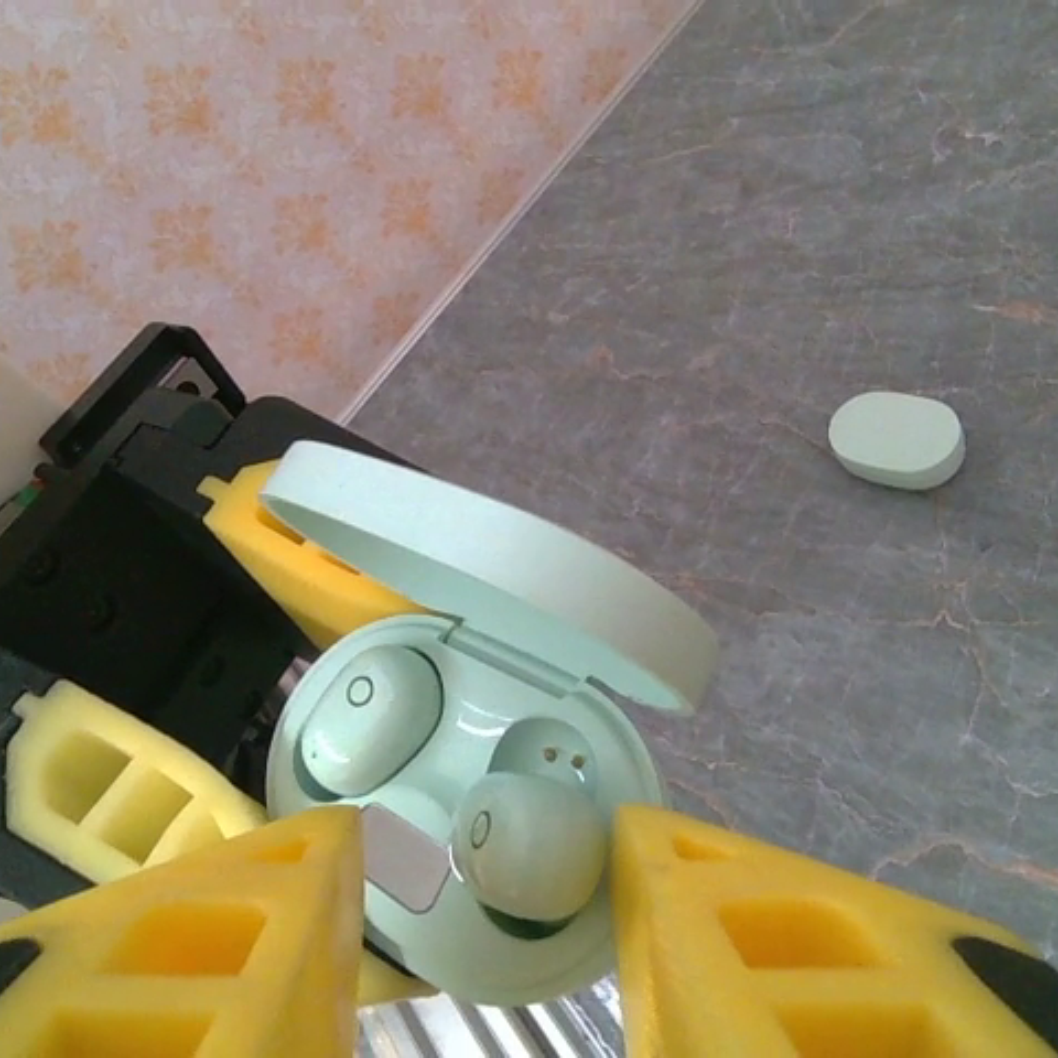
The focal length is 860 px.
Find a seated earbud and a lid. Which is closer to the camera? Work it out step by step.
Seated earbud: pixel (364, 717), depth ~ 11.2 cm
Lid: pixel (501, 574), depth ~ 8.4 cm
Comparison: 8.4 < 11.2
Answer: lid
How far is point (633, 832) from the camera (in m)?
0.08
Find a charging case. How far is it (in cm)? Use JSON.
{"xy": [441, 768], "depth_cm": 11.0}
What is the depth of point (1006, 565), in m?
0.37
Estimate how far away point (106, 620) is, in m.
0.15
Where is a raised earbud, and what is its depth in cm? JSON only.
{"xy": [530, 845], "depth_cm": 9.1}
